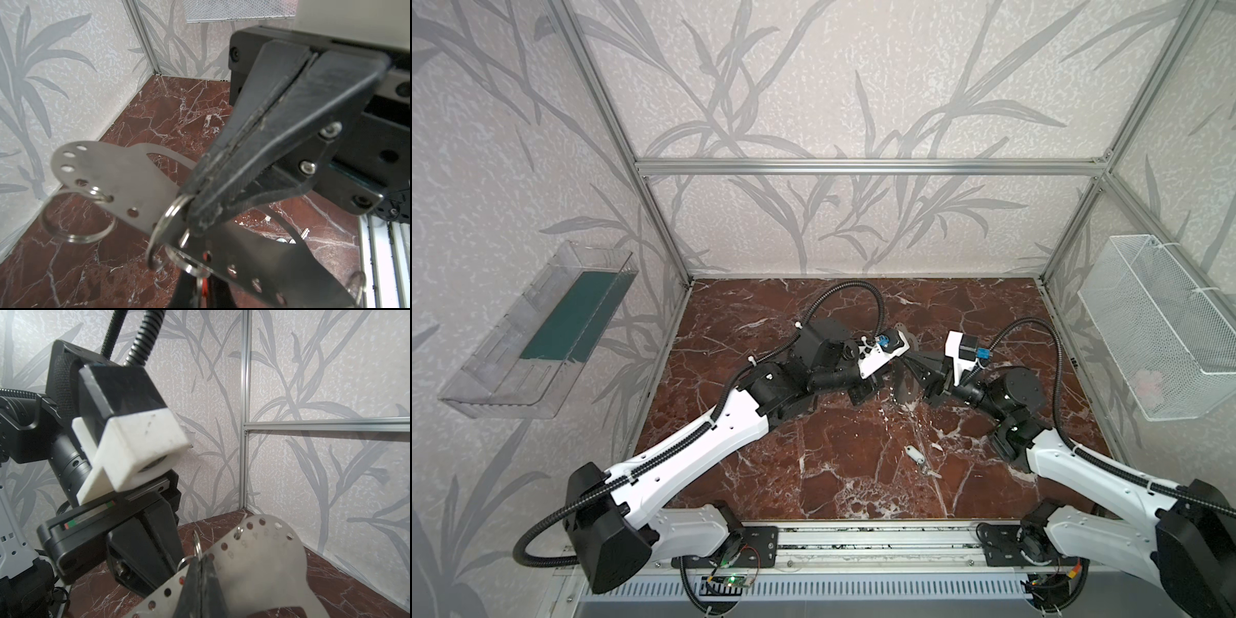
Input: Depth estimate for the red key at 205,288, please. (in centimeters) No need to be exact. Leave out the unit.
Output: 7
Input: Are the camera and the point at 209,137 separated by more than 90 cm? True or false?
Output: false
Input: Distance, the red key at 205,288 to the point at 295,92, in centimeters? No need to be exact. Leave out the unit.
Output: 8
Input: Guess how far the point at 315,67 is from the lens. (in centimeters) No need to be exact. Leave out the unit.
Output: 6
